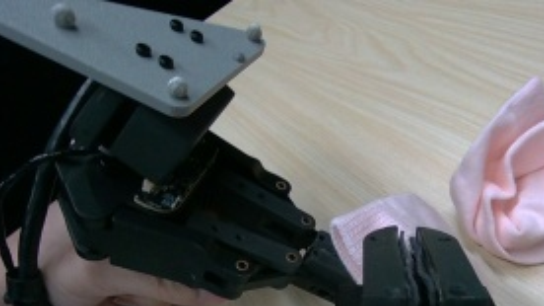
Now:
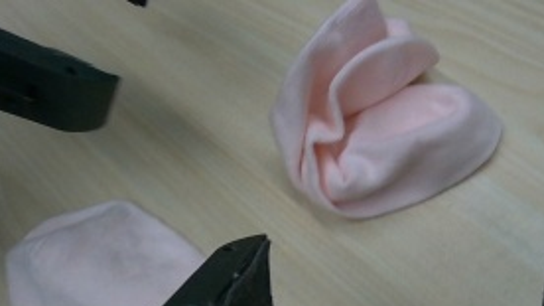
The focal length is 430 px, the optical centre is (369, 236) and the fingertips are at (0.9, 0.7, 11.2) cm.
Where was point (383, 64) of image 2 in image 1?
out of view
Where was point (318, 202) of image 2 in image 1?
[492, 249]
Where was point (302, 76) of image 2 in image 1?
[484, 146]
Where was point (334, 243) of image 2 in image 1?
[504, 285]
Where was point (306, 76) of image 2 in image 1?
[486, 146]
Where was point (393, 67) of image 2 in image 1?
out of view
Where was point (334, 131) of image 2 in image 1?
[506, 190]
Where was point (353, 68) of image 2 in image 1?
[526, 139]
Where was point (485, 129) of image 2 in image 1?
out of view
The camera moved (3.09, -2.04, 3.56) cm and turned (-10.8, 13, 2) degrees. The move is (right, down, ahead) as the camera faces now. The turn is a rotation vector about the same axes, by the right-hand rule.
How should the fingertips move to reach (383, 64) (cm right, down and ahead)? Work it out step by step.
Match in image 1: out of view, so can't triangulate
Depth by eye ≈ 16.8 cm
Right of the camera = (x - centre x) * depth / focal length = (383 - 369) * 16.8 / 430 = 0.5 cm
Down from the camera = (y - centre y) * depth / focal length = (64 - 236) * 16.8 / 430 = -6.7 cm
From the fingertips = (right, down, depth) - fingertips = (0.5, -6.7, 16.8) - (0.9, 0.7, 11.2) = (-0.4, -7.4, 5.6) cm
Would the fingertips close on that exact spot? no
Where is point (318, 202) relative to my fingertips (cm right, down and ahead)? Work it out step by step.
Match in image 1: (492, 249)
Lens distortion: small
Corrected for the turn = (492, 249) rotated by (10.8, -13, -2) degrees = (391, 166)
Parallax in x = 391 - 318 = 73 px
Pixels from centre = 391 - 369 = 22 px
Depth = (focal length * move right - pixels from centre * move ahead) / parallax = (430 * 3.09 - 22 * 3.56) / 73 = (1328.7 - 78.32) / 73 = 1250.38 / 73 = 17.1 cm
Right of the camera = (x - centre x) * depth / focal length = (318 - 369) * 17.1 / 430 = -2.0 cm
Down from the camera = (y - centre y) * depth / focal length = (202 - 236) * 17.1 / 430 = -1.4 cm
From the fingertips = (right, down, depth) - fingertips = (-2.0, -1.4, 17.1) - (0.9, 0.7, 11.2) = (-2.9, -2.1, 5.9) cm
Would the fingertips close on that exact spot? no
